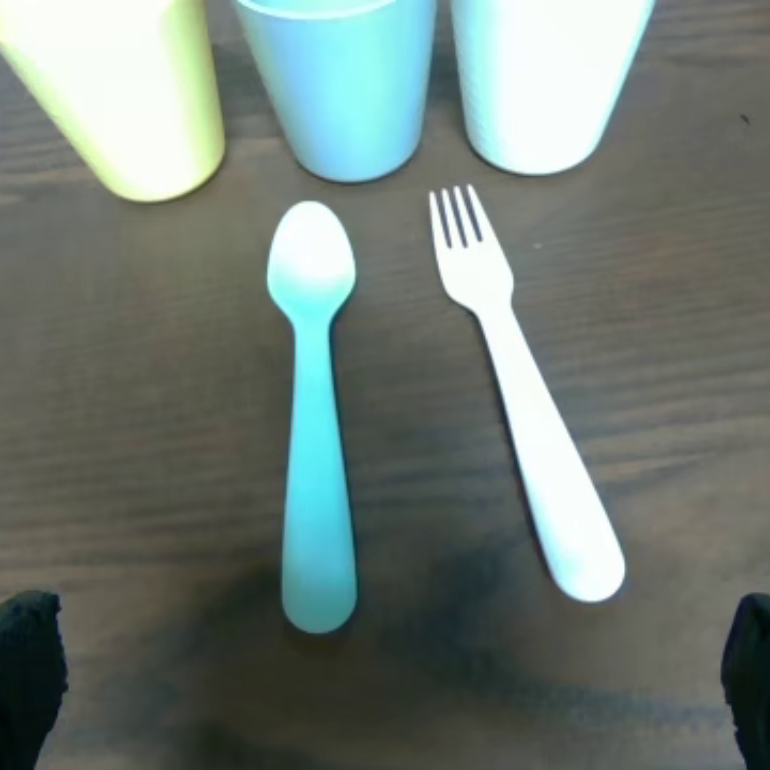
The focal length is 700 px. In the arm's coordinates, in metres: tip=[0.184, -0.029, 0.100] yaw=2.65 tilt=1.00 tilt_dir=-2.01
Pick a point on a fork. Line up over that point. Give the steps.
Fork: pixel (580, 546)
Where the gripper would land: (406, 717)
Gap right in the image ≈ 0.053 m
Gap up in the image ≈ 0.045 m
Image right, in the arm's axes = (cos(yaw), sin(yaw)) = (cos(2.65), sin(2.65)) = (-0.882, 0.472)
Image up, in the arm's axes = (-sin(yaw), cos(yaw)) = (-0.472, -0.882)
Move = gap right * image right + gap up * image up = 0.053 * (-0.882, 0.472) + 0.045 * (-0.472, -0.882) = (-0.068, -0.015) m
Target = tip + move = (0.184, -0.029) + (-0.068, -0.015) = (0.116, -0.044) m
Distance to move = sqrt((-0.068)^2 + (-0.015)^2) = 0.070 m
Lined up to begin with (within 0.02 m)? 0.070 >= 0.02, so no
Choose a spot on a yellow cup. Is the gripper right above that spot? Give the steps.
Yellow cup: pixel (110, 56)
Where the gripper would land: (406, 717)
Gap right in the image ≈ -0.093 m
Gap up in the image ≈ 0.189 m
Image right, in the arm's axes = (cos(yaw), sin(yaw)) = (cos(2.65), sin(2.65)) = (-0.882, 0.472)
Image up, in the arm's axes = (-sin(yaw), cos(yaw)) = (-0.472, -0.882)
Move = gap right * image right + gap up * image up = -0.093 * (-0.882, 0.472) + 0.189 * (-0.472, -0.882) = (-0.007, -0.211) m
Target = tip + move = (0.184, -0.029) + (-0.007, -0.211) = (0.177, -0.240) m
Distance to move = sqrt((-0.007)^2 + (-0.211)^2) = 0.211 m
Lined up (within 0.02 m)? 0.211 >= 0.02, so no
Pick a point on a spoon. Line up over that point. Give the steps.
Spoon: pixel (309, 253)
Where the gripper would land: (406, 717)
Gap right in the image ≈ -0.035 m
Gap up in the image ≈ 0.159 m
Image right, in the arm's axes = (cos(yaw), sin(yaw)) = (cos(2.65), sin(2.65)) = (-0.882, 0.472)
Image up, in the arm's axes = (-sin(yaw), cos(yaw)) = (-0.472, -0.882)
Move = gap right * image right + gap up * image up = -0.035 * (-0.882, 0.472) + 0.159 * (-0.472, -0.882) = (-0.044, -0.157) m
Target = tip + move = (0.184, -0.029) + (-0.044, -0.157) = (0.140, -0.186) m
Distance to move = sqrt((-0.044)^2 + (-0.157)^2) = 0.163 m
Lined up to begin with (within 0.02 m)? 0.163 >= 0.02, so no
